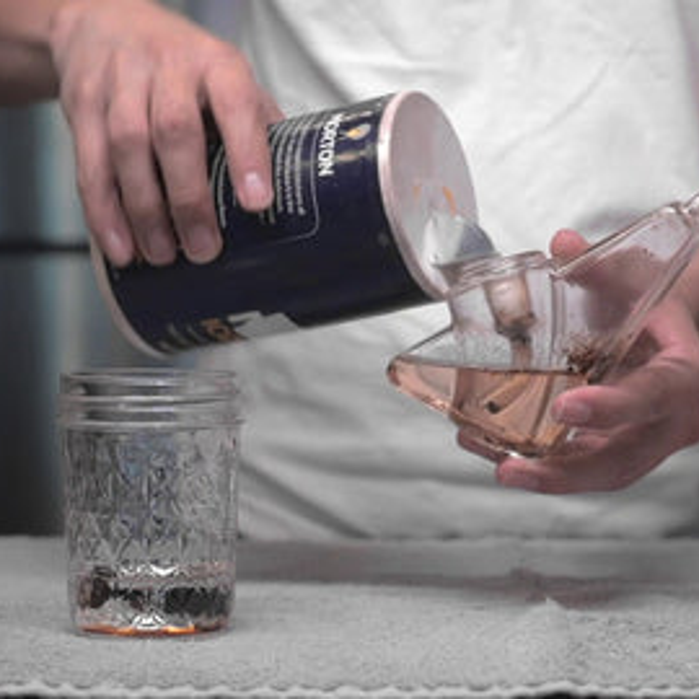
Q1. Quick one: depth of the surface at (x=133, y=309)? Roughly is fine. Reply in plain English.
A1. 949 mm from the camera.

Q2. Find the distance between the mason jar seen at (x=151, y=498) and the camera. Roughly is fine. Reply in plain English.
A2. It's roughly 893 mm from the lens.

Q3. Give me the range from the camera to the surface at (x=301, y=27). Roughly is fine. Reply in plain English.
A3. I'd say 1202 mm.

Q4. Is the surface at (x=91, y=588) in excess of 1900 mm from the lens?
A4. no

